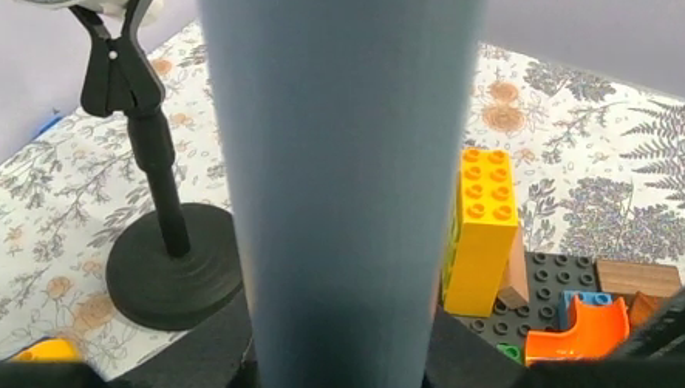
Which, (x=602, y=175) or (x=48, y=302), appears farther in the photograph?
(x=602, y=175)

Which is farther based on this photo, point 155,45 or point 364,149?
point 155,45

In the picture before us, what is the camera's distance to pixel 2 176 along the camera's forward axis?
1.853 feet

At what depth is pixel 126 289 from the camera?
18.42 inches

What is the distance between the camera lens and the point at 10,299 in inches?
18.84

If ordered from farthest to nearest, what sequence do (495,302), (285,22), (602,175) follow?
(602,175), (495,302), (285,22)

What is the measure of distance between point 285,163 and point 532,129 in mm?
591

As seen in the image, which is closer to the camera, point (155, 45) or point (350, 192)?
point (350, 192)

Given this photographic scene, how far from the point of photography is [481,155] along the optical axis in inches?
17.00

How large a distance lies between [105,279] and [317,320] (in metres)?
0.461

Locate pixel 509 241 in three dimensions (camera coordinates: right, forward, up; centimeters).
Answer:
(10.1, 40.3, -2.9)

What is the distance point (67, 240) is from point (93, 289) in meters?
0.057

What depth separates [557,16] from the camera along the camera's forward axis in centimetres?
72.5

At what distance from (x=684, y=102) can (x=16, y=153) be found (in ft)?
2.067

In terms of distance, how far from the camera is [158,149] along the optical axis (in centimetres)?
40.4

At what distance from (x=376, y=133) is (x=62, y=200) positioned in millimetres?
546

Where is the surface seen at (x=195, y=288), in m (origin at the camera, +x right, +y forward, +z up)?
(-0.103, 0.468, -0.066)

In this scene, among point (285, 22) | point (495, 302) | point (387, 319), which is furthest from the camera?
point (495, 302)

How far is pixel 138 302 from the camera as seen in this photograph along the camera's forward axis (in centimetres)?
46.2

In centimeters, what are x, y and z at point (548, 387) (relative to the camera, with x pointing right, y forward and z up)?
(1.0, 3.4, -1.0)

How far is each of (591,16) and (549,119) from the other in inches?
6.49

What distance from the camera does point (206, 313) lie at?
462 mm

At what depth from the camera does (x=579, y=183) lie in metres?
0.565
